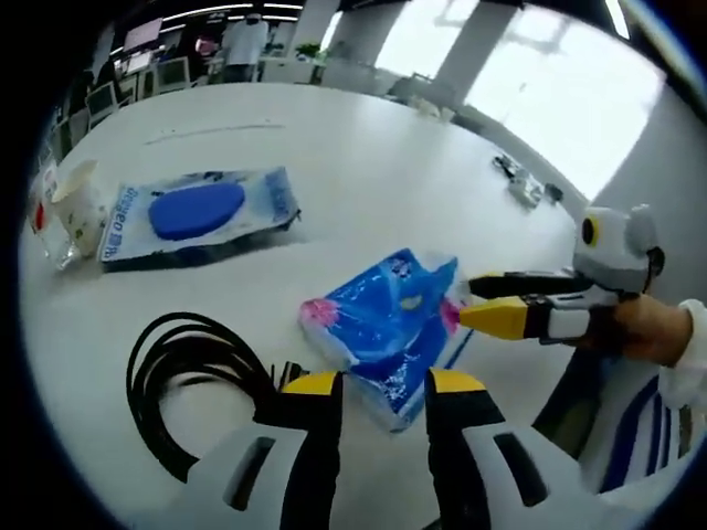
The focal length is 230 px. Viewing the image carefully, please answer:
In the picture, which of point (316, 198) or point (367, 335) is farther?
point (316, 198)

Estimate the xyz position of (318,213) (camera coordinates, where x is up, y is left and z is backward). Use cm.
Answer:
(6.2, 6.0, -23.5)

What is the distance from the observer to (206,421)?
0.092 meters

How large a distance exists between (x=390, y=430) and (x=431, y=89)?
8.120 feet

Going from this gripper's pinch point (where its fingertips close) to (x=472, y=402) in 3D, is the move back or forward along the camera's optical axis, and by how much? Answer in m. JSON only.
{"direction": "back", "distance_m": 0.049}

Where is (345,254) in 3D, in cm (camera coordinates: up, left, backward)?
(1.7, 2.8, -21.3)

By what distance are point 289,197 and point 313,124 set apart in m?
0.316

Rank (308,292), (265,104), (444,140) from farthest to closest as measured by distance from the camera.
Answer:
(444,140), (265,104), (308,292)

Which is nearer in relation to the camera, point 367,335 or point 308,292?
point 367,335

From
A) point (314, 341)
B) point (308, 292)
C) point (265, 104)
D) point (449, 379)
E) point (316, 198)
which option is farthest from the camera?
point (265, 104)

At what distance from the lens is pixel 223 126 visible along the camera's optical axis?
300 mm

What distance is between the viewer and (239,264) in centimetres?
16.7

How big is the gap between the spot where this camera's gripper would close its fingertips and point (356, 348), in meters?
0.017

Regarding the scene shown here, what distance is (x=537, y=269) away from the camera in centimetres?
35.4

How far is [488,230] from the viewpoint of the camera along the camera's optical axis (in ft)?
1.183

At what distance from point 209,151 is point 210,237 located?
0.660 feet

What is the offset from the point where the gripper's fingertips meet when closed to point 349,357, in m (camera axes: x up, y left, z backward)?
(0.002, 0.013, -0.005)

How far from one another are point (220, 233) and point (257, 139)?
0.764 ft

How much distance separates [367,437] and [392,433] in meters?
0.018

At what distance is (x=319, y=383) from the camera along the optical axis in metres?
0.092

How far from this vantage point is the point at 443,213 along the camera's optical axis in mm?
330

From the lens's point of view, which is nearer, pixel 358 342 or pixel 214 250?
pixel 358 342

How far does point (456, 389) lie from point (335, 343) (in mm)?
78

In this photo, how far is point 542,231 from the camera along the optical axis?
51.7cm

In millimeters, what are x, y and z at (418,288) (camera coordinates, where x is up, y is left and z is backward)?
(-13, -35, -191)

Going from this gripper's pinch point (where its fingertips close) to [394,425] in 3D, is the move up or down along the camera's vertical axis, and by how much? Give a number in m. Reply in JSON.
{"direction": "down", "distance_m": 0.053}

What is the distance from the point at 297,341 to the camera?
0.150m
